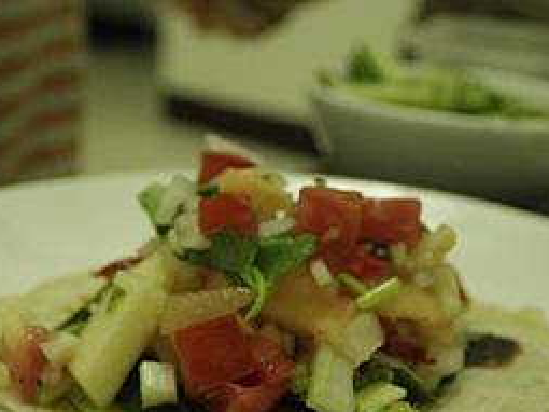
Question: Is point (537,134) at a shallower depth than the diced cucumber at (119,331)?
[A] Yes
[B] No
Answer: [B]

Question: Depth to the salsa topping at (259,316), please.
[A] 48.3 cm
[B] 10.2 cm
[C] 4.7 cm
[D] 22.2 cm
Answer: [A]

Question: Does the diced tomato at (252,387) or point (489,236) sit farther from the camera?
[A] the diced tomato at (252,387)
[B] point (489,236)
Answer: [B]

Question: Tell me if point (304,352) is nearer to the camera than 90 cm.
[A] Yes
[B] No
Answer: [A]

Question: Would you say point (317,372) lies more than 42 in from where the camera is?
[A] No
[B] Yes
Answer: [A]

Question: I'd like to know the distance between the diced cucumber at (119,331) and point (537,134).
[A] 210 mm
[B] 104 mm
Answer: [A]

